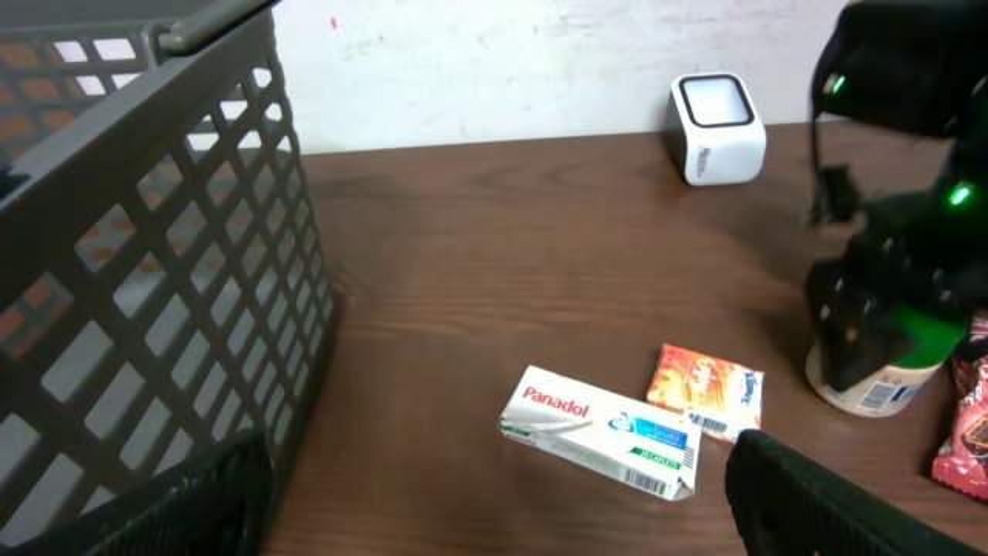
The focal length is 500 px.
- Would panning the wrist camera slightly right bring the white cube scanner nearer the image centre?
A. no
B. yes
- B. yes
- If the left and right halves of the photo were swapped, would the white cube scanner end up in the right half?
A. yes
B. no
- B. no
